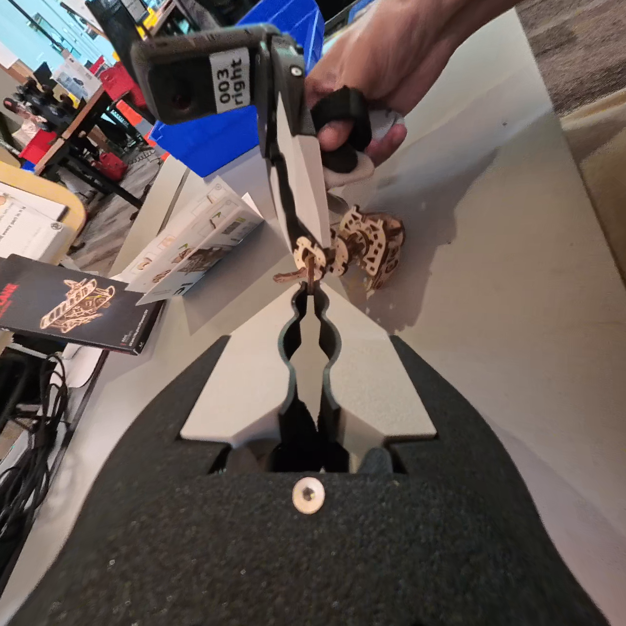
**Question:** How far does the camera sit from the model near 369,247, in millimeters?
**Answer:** ~179 millimeters

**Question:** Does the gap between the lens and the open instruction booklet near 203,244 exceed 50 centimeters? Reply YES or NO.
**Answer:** NO

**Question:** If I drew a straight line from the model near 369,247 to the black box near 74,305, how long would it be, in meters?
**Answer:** ~0.385 meters

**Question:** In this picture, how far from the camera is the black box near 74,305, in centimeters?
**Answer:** ~34.1 centimeters

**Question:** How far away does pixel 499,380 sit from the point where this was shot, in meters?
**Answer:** ~0.154 meters

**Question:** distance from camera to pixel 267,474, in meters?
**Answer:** ~0.053 meters

